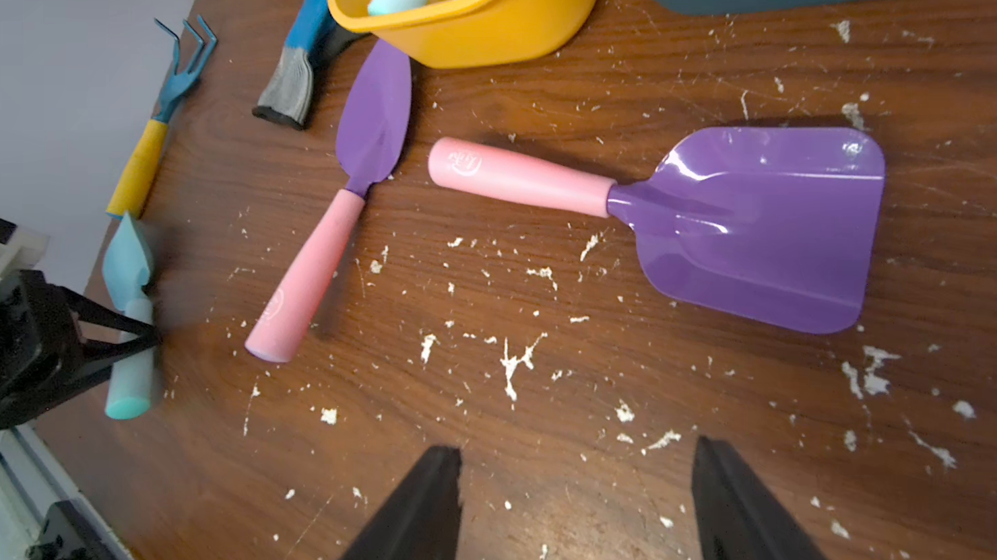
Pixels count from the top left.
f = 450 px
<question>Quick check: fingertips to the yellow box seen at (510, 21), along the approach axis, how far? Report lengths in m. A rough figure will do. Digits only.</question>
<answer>0.18</answer>
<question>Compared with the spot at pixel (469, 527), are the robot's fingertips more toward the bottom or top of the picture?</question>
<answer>Top.</answer>
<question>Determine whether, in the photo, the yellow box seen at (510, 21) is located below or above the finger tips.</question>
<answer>Above.</answer>
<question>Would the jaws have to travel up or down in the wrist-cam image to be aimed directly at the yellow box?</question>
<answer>up</answer>
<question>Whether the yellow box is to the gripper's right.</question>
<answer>No.</answer>
